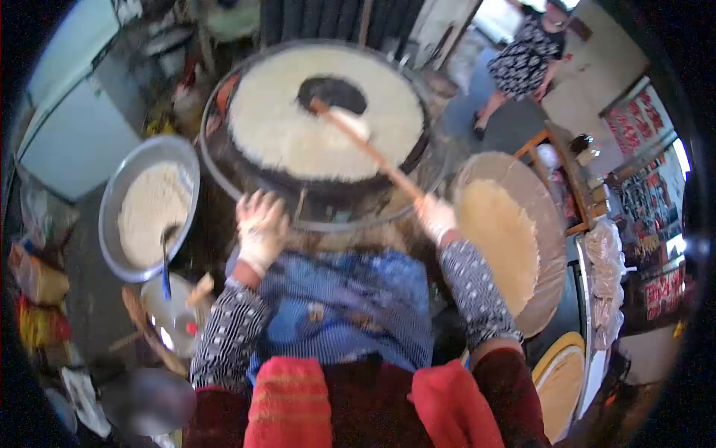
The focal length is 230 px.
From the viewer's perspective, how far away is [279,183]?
52.7cm

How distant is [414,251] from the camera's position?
42.02 inches

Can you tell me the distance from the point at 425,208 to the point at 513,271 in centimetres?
72.9

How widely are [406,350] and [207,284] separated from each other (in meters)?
0.45

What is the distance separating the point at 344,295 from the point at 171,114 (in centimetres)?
124.8

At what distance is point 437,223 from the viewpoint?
481mm

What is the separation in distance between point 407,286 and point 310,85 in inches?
25.58

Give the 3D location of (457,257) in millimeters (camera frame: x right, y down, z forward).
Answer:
(210, 70, 413)

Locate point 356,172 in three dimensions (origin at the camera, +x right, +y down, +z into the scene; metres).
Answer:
(0.012, -0.118, 0.541)

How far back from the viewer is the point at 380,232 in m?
1.08

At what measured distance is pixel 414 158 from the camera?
599 mm

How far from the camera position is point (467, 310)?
0.36 m

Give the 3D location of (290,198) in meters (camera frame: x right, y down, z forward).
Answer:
(-0.145, -0.057, 0.534)

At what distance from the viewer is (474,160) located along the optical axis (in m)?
0.77

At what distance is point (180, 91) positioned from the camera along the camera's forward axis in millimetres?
798

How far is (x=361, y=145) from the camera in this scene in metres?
0.56

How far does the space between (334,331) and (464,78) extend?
1.93 meters
